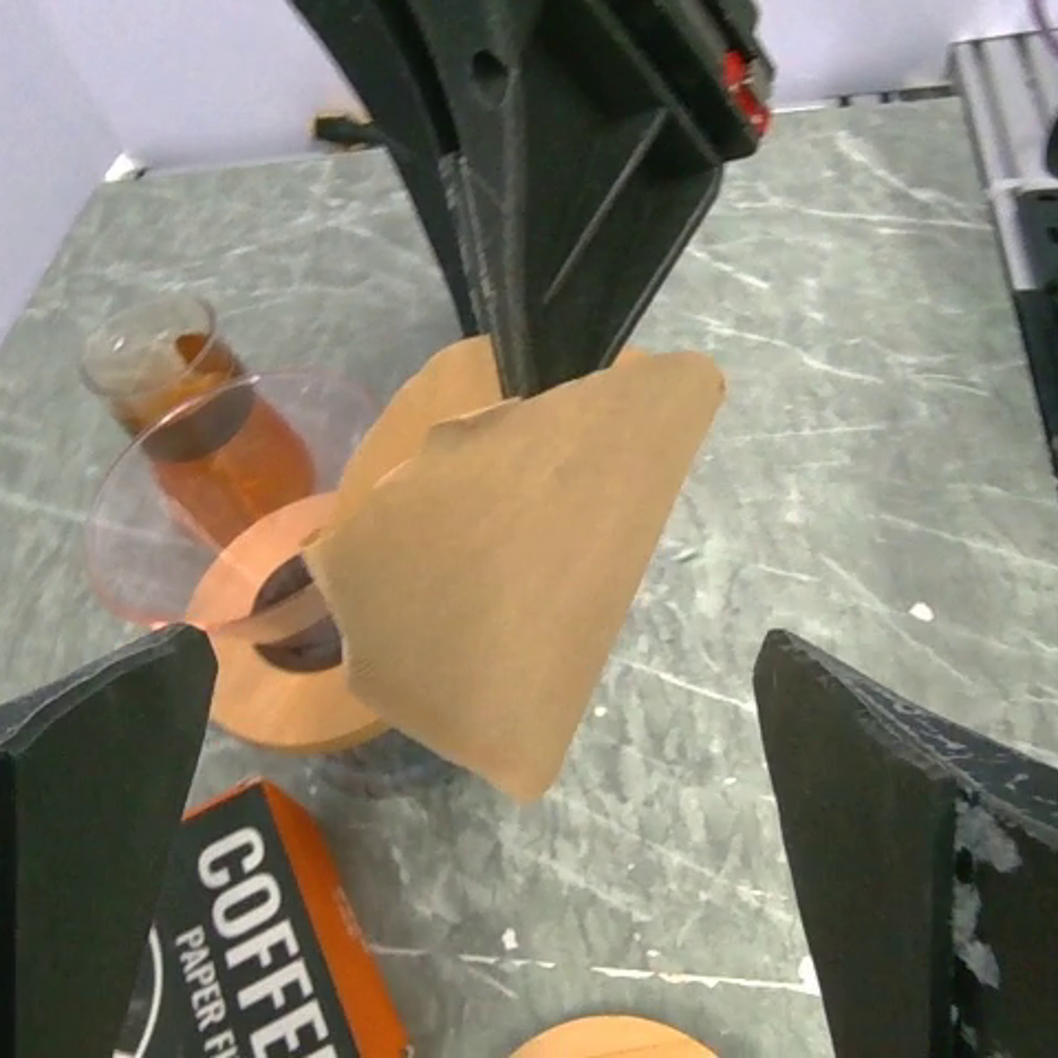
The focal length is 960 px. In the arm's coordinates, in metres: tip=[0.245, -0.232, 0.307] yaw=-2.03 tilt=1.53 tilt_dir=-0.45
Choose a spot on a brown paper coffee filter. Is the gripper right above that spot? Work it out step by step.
Brown paper coffee filter: at (483, 560)
Spot straight below the gripper: (659, 1007)
Gap right in the image ≈ -0.007 m
Gap up in the image ≈ 0.036 m
Image right, in the arm's axes = (cos(yaw), sin(yaw)) = (cos(-2.03), sin(-2.03)) = (-0.443, -0.896)
Image up, in the arm's axes = (-sin(yaw), cos(yaw)) = (0.896, -0.443)
Move = gap right · image right + gap up · image up = -0.007 · (-0.443, -0.896) + 0.036 · (0.896, -0.443) = (0.035, -0.010) m
New position = tip + move = (0.245, -0.232) + (0.035, -0.010) = (0.280, -0.242) m
Distance to move = √(0.035² + (-0.010)²) = 0.036 m
Lined up (within 0.02 m)? 0.036 ≥ 0.02, so no
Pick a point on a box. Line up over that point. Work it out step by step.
Box: at (256, 975)
Spot straight below the gripper: (659, 1007)
Gap right in the image ≈ -0.148 m
Gap up in the image ≈ 0.005 m
Image right, in the arm's axes = (cos(yaw), sin(yaw)) = (cos(-2.03), sin(-2.03)) = (-0.443, -0.896)
Image up, in the arm's axes = (-sin(yaw), cos(yaw)) = (0.896, -0.443)
Move = gap right · image right + gap up · image up = -0.148 · (-0.443, -0.896) + 0.005 · (0.896, -0.443) = (0.070, 0.130) m
New position = tip + move = (0.245, -0.232) + (0.070, 0.130) = (0.315, -0.102) m
Distance to move = √(0.070² + 0.130²) = 0.148 m
Lined up before the move (within 0.02 m)? 0.148 ≥ 0.02, so no
